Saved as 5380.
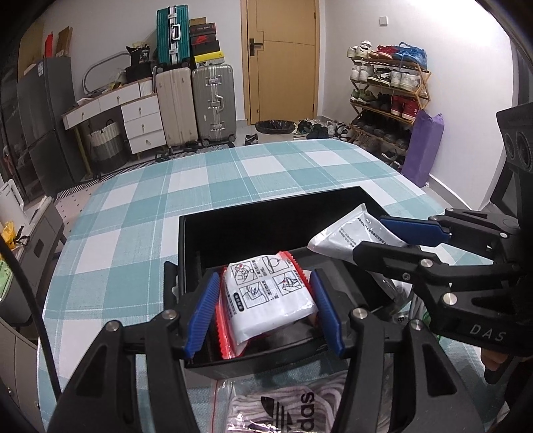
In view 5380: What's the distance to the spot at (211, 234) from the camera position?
Approximately 17.6 centimeters.
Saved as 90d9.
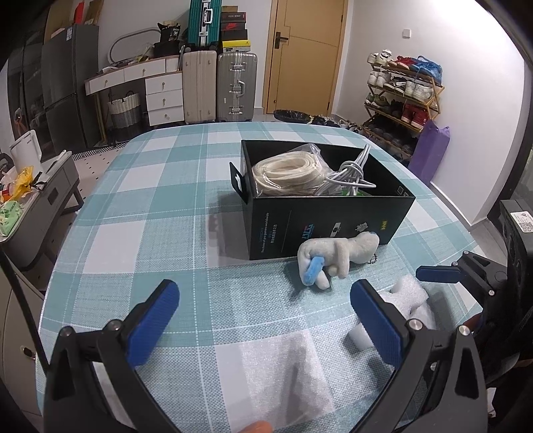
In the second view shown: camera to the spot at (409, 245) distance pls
22.8 centimeters.
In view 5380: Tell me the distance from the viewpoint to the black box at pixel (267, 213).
18.0 centimeters from the camera.
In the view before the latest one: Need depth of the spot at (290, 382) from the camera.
Close to 12.1 centimeters.
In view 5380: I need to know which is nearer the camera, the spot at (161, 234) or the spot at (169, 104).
The spot at (161, 234) is the nearer one.
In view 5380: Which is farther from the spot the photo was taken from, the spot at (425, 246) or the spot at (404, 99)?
The spot at (404, 99), I'd say.
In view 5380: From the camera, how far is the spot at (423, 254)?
Maybe 8.6 centimeters.
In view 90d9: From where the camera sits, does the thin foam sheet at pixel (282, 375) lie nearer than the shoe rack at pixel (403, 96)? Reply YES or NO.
YES
